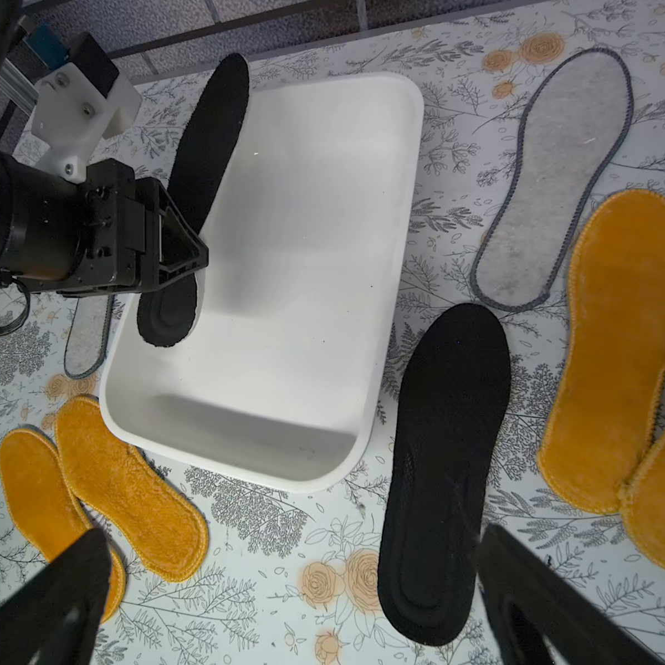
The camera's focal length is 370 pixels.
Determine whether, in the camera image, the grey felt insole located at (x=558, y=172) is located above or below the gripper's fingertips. Above
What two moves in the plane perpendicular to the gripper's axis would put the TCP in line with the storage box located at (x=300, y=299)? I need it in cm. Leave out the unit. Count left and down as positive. -1.0, 4.9
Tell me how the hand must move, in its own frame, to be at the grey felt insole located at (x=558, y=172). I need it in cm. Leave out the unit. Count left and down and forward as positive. -23.5, -6.2, 29.3
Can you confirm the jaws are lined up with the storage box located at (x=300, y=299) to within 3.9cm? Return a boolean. False
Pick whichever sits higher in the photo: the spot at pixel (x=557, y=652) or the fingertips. The fingertips
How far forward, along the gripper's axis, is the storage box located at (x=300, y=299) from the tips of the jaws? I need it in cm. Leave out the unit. 28.6
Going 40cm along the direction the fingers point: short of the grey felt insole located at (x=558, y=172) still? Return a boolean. False
